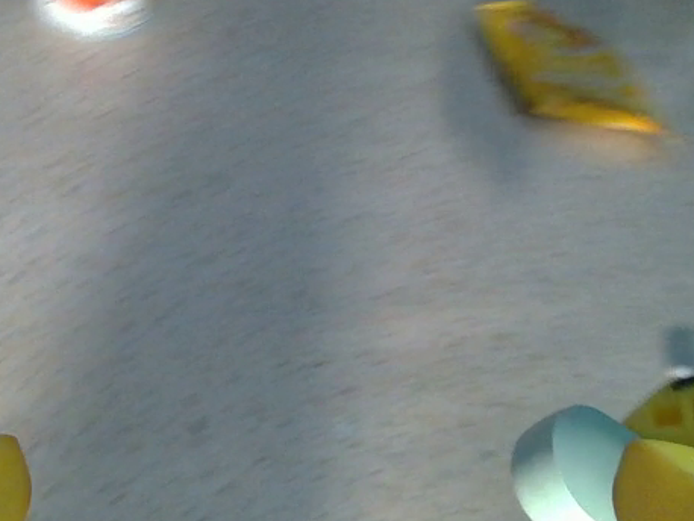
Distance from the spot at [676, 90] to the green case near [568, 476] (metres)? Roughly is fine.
Approximately 0.51 m
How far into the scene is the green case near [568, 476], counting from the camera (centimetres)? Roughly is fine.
Approximately 17 cm
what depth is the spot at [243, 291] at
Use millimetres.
Approximately 290 mm
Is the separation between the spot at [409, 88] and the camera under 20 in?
Yes
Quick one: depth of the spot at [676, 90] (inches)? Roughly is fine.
Approximately 22 in
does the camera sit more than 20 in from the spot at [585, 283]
No
